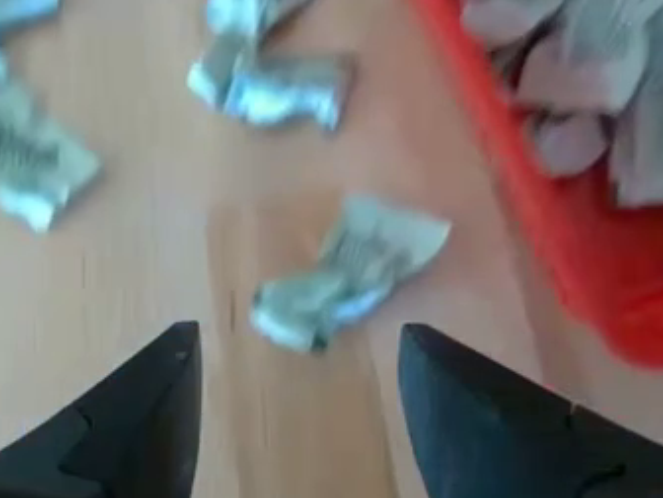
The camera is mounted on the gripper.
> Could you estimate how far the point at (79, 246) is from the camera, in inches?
Maybe 7.8in.
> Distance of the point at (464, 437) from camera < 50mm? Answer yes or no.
no
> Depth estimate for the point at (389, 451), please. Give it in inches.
7.0in, roughly.
